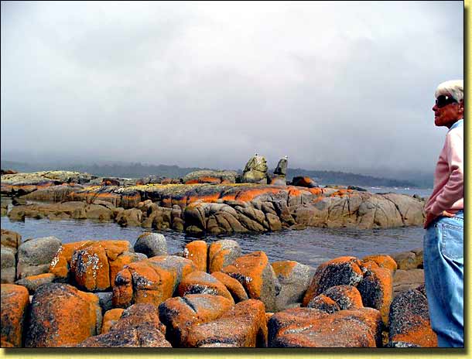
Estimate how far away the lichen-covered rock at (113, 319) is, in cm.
428.9
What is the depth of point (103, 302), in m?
4.902
